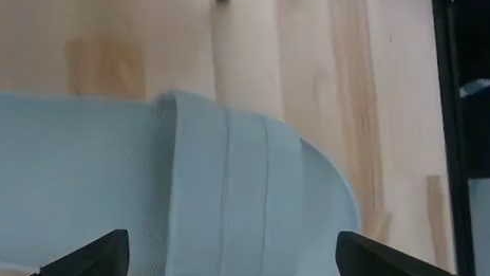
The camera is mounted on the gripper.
For the grey slide seen at (6, 176), what's the left/right correction for the gripper, in centimeters? Positive means right.
-10.7
What forward distance along the gripper's axis separates the fingertips from the grey slide seen at (6, 176), in centimeters?
6.2
